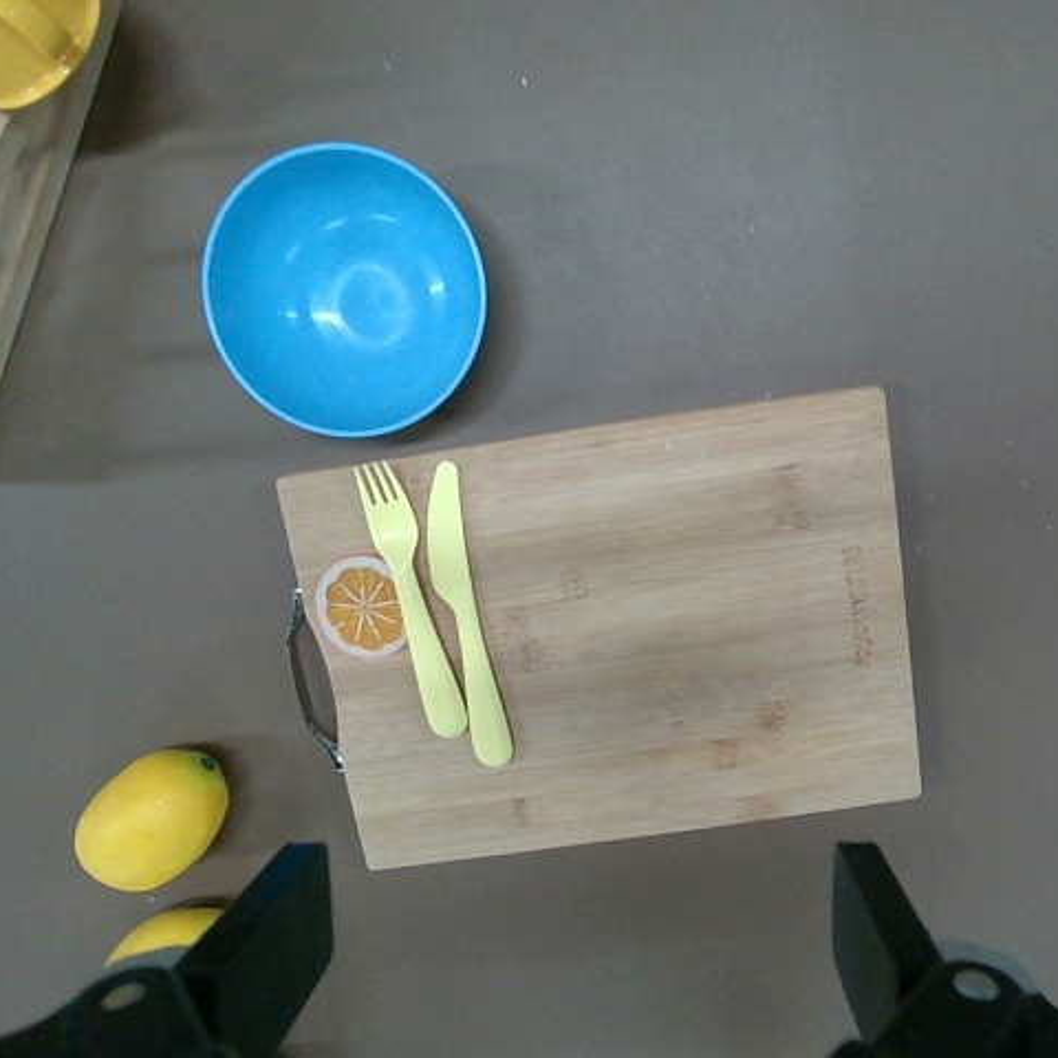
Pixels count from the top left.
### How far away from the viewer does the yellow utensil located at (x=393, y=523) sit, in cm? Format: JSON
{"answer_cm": 45.9}

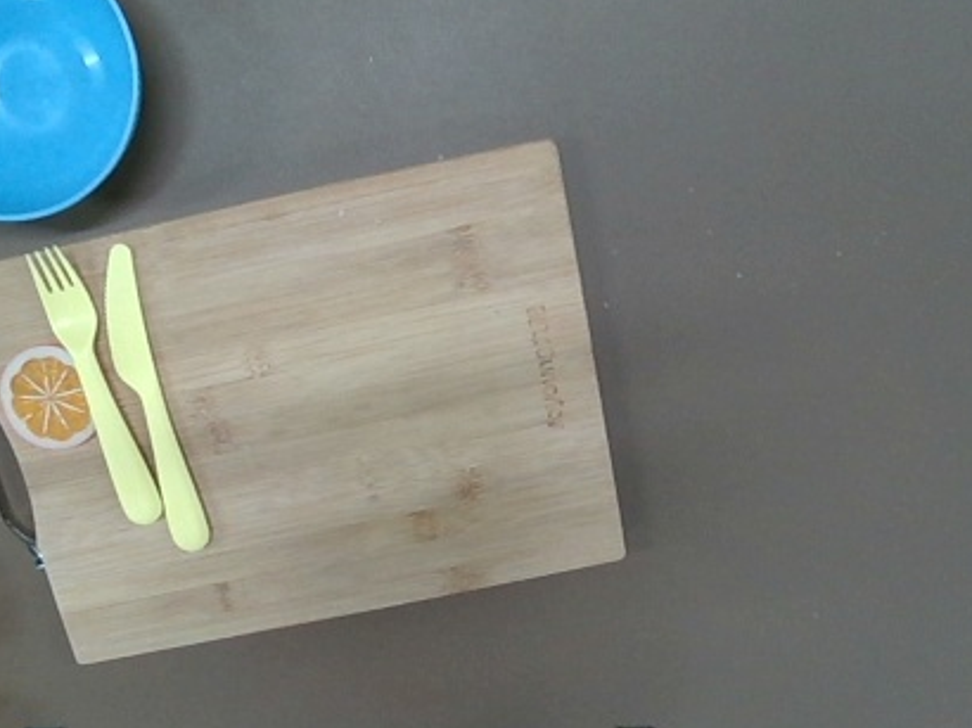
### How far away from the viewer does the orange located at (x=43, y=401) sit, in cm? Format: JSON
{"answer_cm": 50.1}

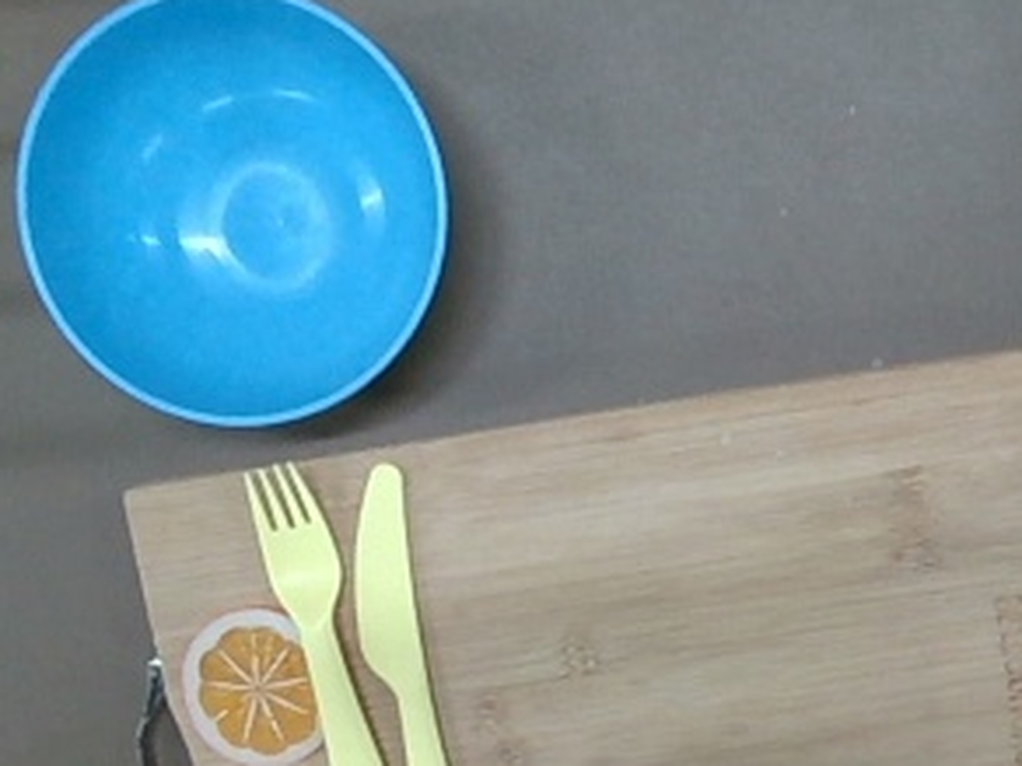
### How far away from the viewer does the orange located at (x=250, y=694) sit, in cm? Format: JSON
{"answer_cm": 48.4}

